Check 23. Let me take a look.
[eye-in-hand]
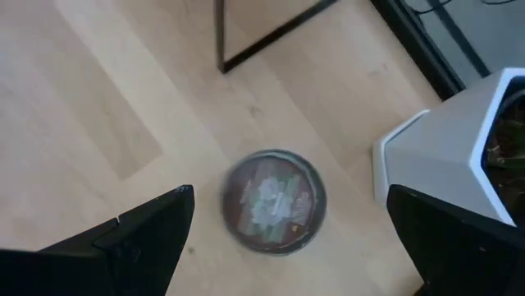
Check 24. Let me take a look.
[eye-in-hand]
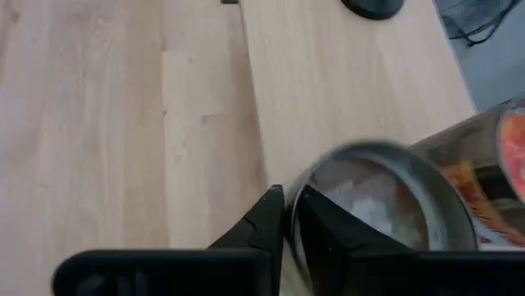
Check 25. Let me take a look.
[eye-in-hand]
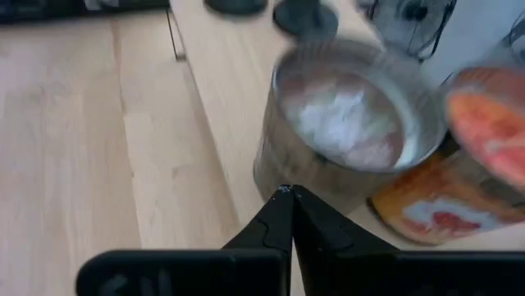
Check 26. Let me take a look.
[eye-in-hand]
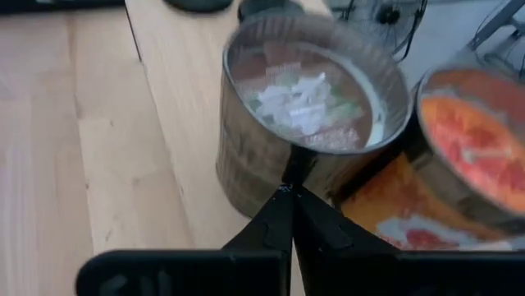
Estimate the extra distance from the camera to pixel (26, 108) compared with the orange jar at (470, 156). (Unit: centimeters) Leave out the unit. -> 21.0
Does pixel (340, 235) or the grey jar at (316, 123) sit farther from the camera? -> grey jar at (316, 123)
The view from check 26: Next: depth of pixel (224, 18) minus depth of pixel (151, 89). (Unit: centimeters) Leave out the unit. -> 5.1
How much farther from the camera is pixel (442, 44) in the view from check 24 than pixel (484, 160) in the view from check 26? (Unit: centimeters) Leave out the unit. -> 13.7
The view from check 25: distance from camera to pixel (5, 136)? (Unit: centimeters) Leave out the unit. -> 33.0
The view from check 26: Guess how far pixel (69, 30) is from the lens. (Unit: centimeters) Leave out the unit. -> 39.9
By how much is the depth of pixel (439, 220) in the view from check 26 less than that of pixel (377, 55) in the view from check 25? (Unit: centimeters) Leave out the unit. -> 3.4
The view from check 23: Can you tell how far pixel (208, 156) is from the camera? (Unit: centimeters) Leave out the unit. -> 26.9
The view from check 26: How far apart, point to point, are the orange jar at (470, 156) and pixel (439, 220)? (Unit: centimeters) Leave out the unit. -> 3.3
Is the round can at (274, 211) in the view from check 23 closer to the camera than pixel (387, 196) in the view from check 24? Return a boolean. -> false
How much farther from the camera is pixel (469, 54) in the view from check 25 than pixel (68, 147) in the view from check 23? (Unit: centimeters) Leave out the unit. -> 167.4
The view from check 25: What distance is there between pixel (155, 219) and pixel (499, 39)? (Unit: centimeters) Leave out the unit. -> 279.1
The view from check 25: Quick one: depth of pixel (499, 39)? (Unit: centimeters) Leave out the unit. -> 205.0
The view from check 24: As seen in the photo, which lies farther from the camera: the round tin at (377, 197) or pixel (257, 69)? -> pixel (257, 69)
